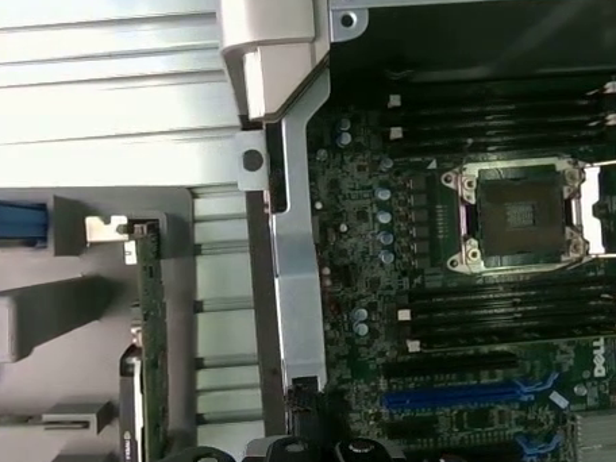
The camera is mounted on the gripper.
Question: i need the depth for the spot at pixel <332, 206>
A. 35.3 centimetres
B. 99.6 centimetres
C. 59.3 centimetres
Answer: A. 35.3 centimetres

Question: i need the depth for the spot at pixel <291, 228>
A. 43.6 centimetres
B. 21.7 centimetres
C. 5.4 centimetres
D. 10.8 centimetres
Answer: B. 21.7 centimetres

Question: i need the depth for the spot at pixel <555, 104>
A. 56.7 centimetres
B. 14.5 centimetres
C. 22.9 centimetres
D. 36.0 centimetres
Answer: D. 36.0 centimetres

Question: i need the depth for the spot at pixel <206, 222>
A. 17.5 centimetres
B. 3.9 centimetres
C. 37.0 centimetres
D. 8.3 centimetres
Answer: C. 37.0 centimetres

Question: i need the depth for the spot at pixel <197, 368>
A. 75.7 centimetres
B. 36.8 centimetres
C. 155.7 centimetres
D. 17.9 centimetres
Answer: B. 36.8 centimetres

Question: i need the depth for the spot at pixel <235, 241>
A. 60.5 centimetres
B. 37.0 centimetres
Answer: B. 37.0 centimetres

